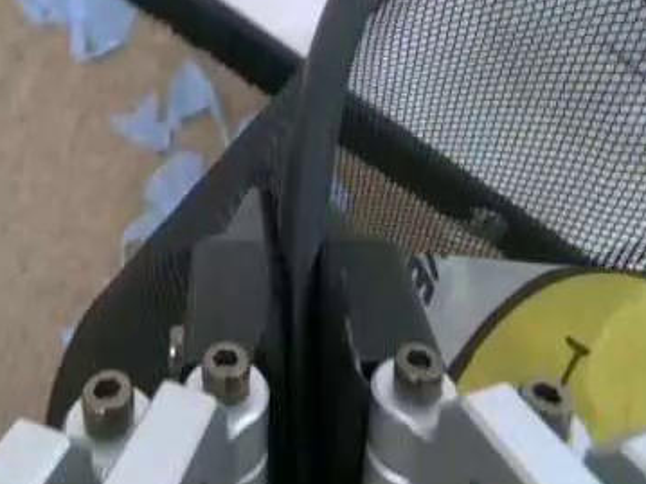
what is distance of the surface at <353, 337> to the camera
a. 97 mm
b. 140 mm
a. 97 mm
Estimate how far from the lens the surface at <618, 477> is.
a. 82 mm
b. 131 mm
a. 82 mm
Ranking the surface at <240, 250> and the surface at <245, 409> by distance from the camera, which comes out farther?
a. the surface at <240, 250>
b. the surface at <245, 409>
a. the surface at <240, 250>
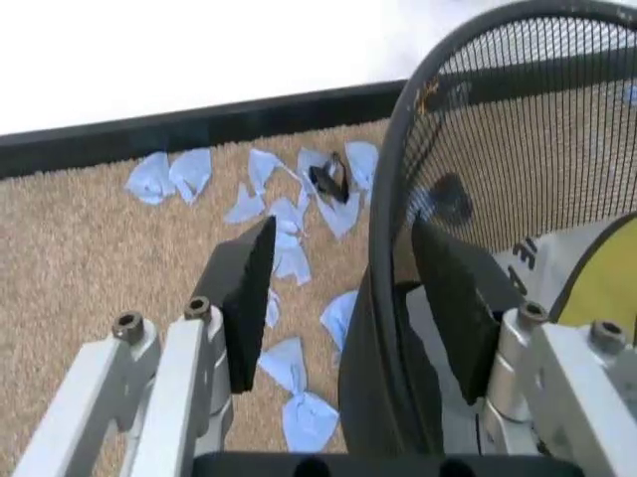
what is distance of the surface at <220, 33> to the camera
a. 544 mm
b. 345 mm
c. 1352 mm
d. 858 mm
b. 345 mm
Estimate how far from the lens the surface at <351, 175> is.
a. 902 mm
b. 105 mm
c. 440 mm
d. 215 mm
c. 440 mm
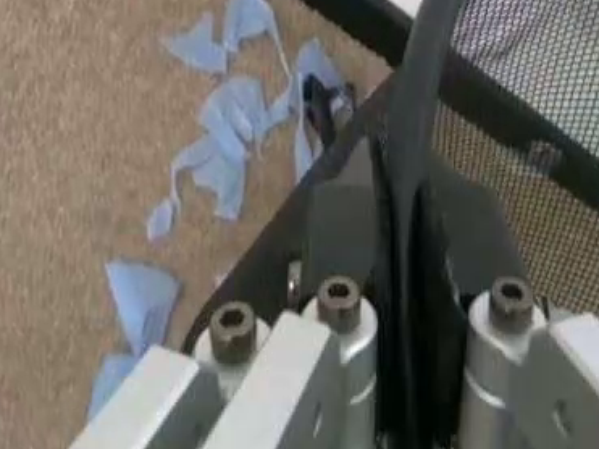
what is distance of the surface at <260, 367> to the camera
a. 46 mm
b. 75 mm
b. 75 mm
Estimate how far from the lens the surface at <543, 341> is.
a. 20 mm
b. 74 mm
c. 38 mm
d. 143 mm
b. 74 mm
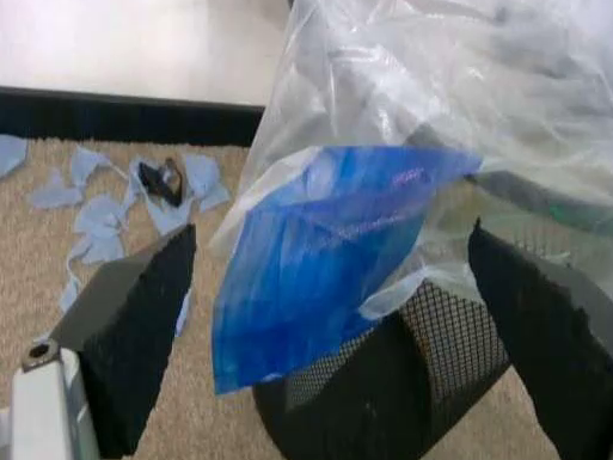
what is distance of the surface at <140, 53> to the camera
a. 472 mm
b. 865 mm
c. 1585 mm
a. 472 mm
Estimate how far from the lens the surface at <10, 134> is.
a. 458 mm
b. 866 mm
a. 458 mm
